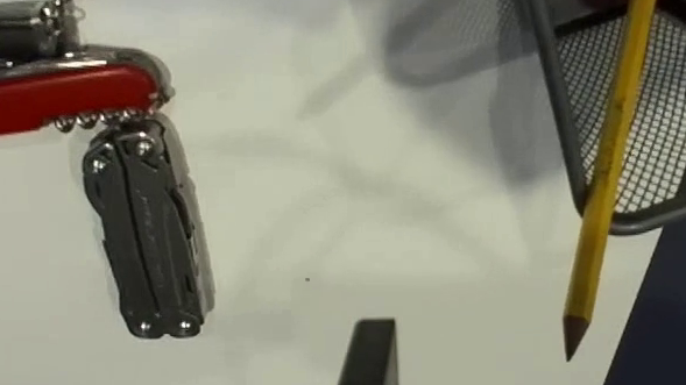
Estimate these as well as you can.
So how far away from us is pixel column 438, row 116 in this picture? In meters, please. About 0.34 meters
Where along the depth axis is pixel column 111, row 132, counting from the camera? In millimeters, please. About 333 millimeters
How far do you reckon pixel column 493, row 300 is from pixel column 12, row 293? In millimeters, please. About 210 millimeters
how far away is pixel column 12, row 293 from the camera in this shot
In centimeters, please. About 38 centimeters
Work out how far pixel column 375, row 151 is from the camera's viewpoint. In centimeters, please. About 35 centimeters
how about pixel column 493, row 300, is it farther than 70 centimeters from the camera No
